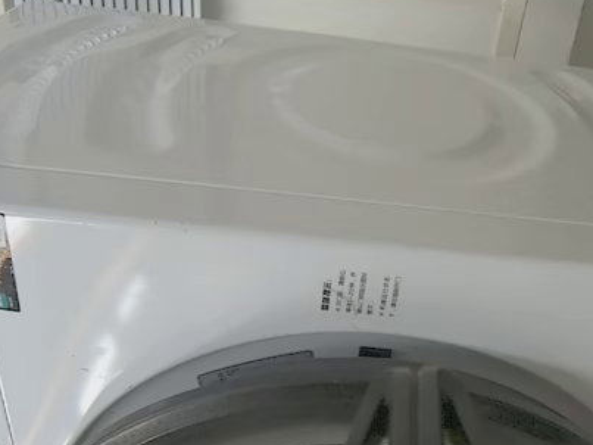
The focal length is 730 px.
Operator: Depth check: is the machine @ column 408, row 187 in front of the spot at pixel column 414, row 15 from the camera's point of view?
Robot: Yes.
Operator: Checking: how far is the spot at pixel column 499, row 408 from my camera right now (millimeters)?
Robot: 416
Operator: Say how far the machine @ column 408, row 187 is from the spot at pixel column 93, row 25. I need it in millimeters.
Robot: 430
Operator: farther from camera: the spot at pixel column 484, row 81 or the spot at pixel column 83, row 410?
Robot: spot at pixel column 484, row 81
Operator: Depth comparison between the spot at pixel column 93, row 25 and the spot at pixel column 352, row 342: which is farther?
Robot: spot at pixel column 93, row 25
